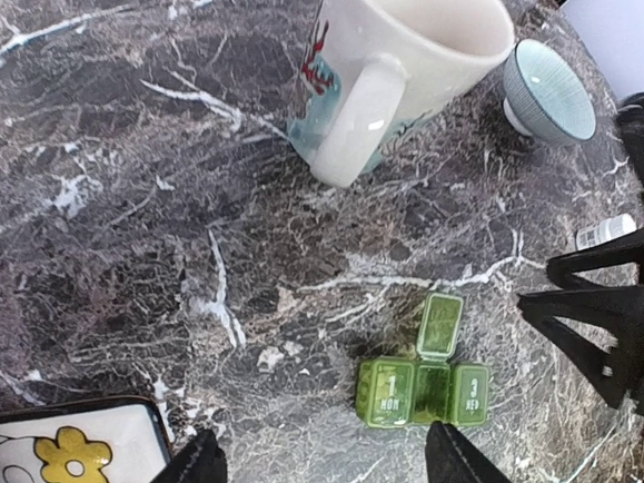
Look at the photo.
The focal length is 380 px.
[INFO] point (x=318, y=195) distance from viewpoint: 25 cm
[INFO] point (x=55, y=75) depth (from camera): 22 cm
[INFO] point (x=229, y=346) depth (from camera): 21 cm
[INFO] point (x=606, y=6) depth estimate: 46 cm
[INFO] distance camera to point (x=363, y=299): 24 cm
[INFO] point (x=611, y=98) behind point (x=204, y=82) (depth): 20 cm
